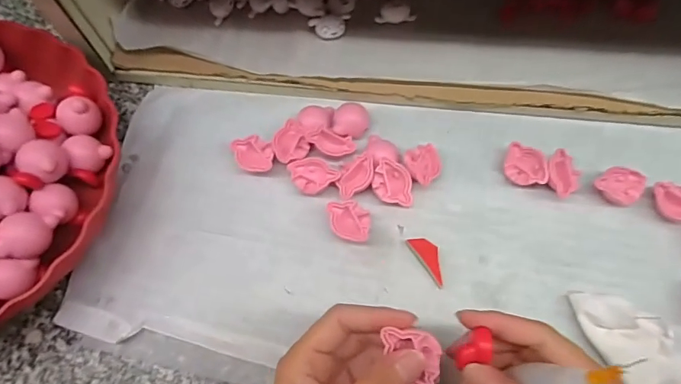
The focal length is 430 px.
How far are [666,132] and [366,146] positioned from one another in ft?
0.779

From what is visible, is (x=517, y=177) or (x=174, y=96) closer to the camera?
(x=517, y=177)

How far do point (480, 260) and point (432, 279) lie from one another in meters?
0.037

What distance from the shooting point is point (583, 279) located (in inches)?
11.45

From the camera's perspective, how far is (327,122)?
34.1 centimetres

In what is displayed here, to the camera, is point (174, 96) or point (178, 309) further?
point (174, 96)

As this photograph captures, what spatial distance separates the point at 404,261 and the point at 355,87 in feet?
0.466

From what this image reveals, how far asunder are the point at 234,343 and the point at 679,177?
1.159ft

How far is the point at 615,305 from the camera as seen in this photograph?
0.882 feet

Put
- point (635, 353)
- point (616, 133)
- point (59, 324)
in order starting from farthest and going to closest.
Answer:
point (616, 133)
point (59, 324)
point (635, 353)

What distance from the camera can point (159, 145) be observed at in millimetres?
347

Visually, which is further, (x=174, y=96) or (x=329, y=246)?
(x=174, y=96)

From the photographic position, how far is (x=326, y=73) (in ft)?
1.127

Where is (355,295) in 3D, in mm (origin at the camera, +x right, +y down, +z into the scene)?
(11, 71, 292)

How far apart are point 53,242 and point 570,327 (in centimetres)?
34.9

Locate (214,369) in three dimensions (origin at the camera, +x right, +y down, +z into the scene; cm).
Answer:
(-8.2, 11.6, 27.7)

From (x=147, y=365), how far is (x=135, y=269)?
0.067 meters

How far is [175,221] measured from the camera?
0.315m

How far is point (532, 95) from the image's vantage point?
1.088 feet

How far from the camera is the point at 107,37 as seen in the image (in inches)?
13.51

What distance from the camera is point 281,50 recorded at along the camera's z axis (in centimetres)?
35.9

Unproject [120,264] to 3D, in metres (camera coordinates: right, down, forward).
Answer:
(-0.155, 0.052, 0.307)

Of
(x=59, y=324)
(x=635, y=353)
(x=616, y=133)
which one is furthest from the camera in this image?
(x=616, y=133)
